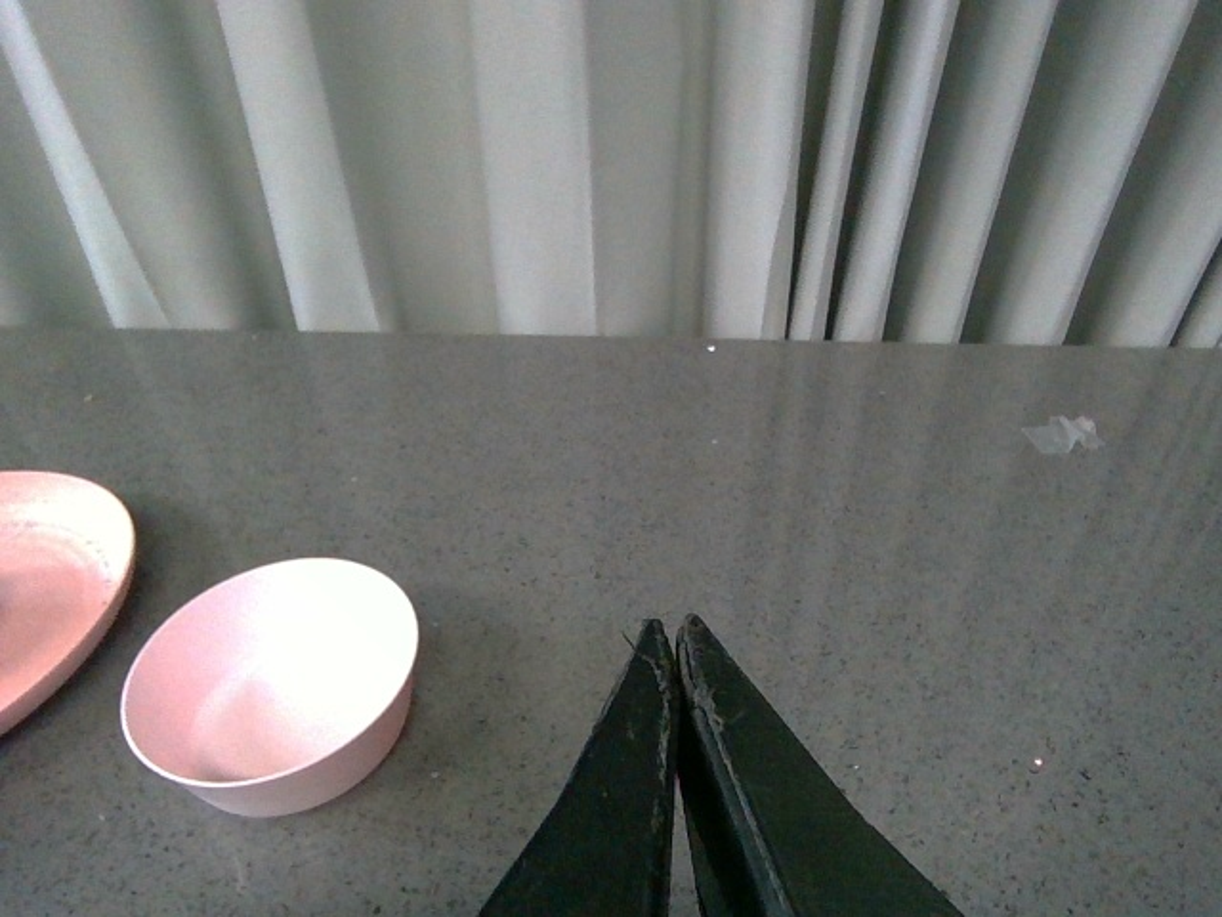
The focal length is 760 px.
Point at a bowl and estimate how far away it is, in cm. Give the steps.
Location: (264, 702)
Edges: (207, 801), (346, 560)
Size in pixels = √((346 − 207)² + (801 − 560)²) = 278 px
Physical size ≈ 11.8 cm
Distance = focal length × physical size / size in pixels = 760 × 11.8 / 278 = 32.3 cm
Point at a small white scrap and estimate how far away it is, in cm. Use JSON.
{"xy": [1062, 434], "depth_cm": 54.1}
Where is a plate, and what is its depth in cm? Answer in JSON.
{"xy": [65, 530], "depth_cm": 43.7}
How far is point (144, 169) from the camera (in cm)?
60.3
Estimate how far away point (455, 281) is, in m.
0.675
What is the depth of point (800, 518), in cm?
46.1
